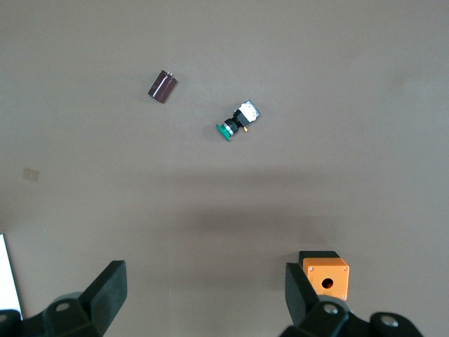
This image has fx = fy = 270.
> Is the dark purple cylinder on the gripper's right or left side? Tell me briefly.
Left!
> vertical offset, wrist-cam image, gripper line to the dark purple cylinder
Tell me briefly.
0.171 m up.
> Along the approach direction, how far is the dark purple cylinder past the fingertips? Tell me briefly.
0.347 m along the approach axis.
